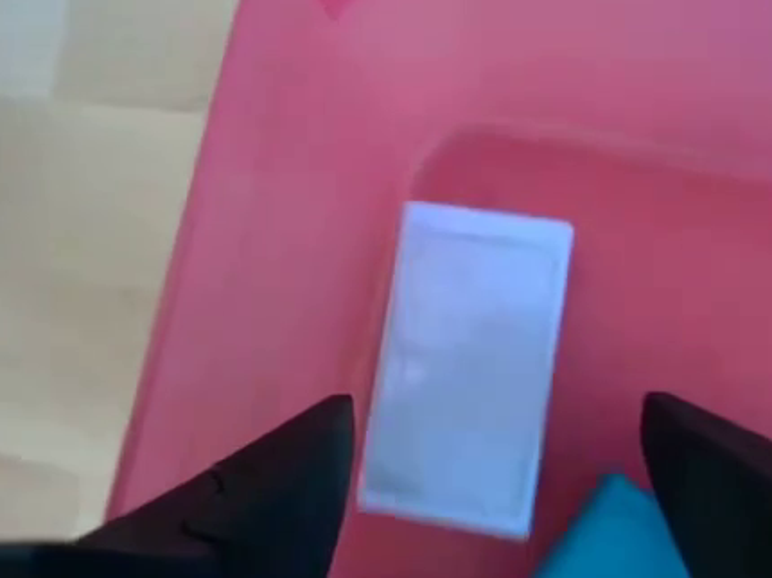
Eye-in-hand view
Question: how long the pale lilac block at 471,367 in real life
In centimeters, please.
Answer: 6 cm

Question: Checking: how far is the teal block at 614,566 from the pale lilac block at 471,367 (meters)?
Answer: 0.05 m

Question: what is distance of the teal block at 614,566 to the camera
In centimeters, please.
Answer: 11 cm

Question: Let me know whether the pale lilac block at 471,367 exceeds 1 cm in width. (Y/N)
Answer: Y

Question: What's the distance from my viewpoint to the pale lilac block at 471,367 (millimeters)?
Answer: 116 mm

